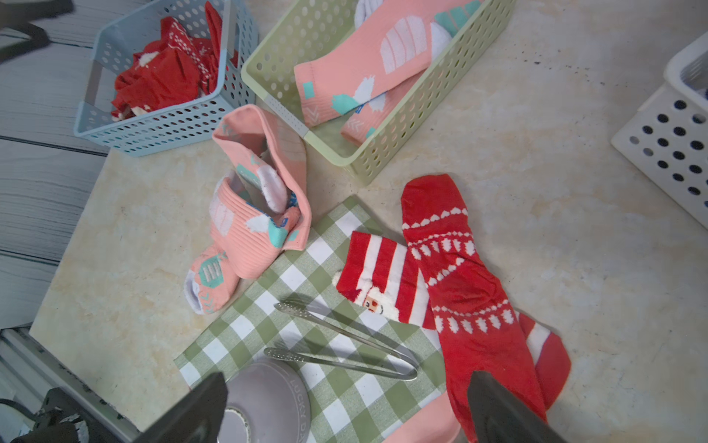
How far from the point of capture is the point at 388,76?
308 mm

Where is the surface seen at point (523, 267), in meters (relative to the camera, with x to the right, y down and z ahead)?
(0.180, 0.031, 0.256)

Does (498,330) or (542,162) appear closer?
(498,330)

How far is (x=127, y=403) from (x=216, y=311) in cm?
20.0

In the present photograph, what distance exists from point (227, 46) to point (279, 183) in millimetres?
194

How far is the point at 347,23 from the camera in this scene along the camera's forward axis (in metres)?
0.36

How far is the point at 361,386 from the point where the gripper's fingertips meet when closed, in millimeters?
203

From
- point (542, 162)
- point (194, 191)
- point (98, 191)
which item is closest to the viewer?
point (542, 162)

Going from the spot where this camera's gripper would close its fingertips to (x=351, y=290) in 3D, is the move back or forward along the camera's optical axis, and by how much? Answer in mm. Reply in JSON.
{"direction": "forward", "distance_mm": 188}

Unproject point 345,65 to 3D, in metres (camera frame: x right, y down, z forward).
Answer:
(-0.005, -0.208, 0.326)

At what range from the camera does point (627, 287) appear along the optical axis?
0.753 feet

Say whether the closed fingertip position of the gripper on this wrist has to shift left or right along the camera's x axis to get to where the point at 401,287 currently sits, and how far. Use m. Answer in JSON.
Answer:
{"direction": "right", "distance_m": 0.055}

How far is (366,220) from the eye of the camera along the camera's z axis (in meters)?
0.30

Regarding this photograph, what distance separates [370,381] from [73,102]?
71.3 cm

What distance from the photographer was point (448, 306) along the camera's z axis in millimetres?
242

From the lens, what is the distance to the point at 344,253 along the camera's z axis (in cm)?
30.1

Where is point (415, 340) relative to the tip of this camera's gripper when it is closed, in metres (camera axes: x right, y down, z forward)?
(0.068, 0.050, 0.162)

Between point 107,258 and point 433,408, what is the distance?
22.26 inches

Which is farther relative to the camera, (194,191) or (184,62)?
(194,191)

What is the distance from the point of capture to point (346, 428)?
265 mm

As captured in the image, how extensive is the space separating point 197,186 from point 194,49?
18.7 cm

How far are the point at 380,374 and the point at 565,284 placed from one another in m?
0.20

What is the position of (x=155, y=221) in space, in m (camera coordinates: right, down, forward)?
(-0.333, -0.023, 0.427)

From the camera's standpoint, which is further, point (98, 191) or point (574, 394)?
point (98, 191)

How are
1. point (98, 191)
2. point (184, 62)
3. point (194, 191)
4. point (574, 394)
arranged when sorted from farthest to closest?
point (98, 191) → point (194, 191) → point (184, 62) → point (574, 394)

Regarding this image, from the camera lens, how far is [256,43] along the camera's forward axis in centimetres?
42.6

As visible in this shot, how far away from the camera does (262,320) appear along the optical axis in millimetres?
322
